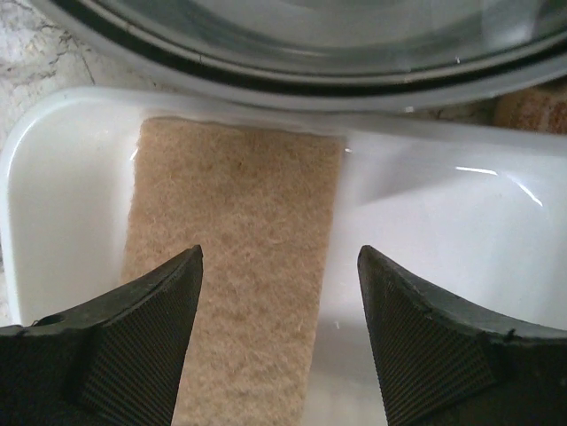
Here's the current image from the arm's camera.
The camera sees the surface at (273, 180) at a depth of 15.5 centimeters.
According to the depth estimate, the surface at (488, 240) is 16.2 centimeters from the camera.
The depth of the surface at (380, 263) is 12.0 centimeters.
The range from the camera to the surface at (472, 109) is 15.4 centimeters.
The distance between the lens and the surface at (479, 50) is 8.4 centimeters.
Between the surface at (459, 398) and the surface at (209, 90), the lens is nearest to the surface at (459, 398).
